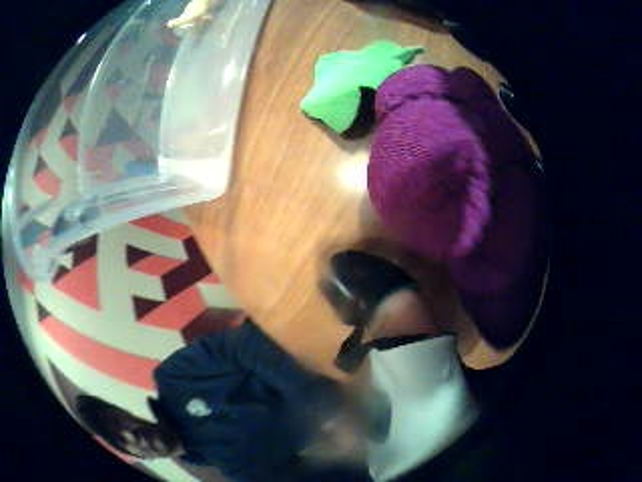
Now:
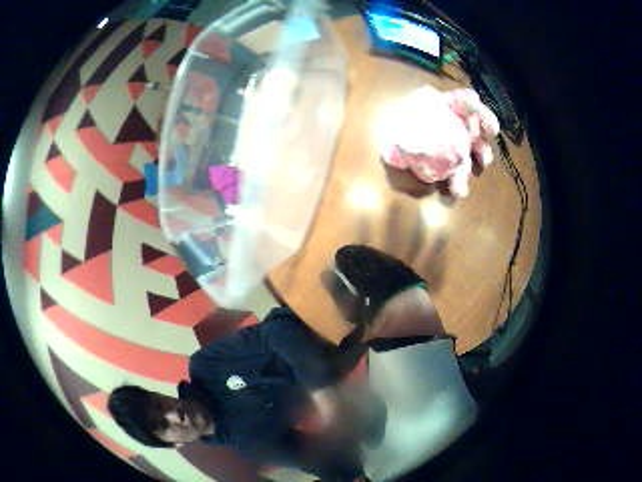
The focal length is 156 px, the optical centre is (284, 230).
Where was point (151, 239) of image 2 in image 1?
[135, 240]
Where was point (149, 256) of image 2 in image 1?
[133, 257]
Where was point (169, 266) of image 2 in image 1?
[153, 266]
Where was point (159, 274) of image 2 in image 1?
[144, 275]
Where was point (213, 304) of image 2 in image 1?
[202, 304]
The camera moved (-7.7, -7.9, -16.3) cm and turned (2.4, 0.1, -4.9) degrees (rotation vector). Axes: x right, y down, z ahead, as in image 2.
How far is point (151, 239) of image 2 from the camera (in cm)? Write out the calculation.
Same point in image 1: (135, 240)
Lens distortion: too large to triangulate
Depth ≈ 128.1 cm
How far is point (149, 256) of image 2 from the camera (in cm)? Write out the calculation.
Same point in image 1: (133, 257)
Lens distortion: too large to triangulate
Depth ≈ 116.9 cm
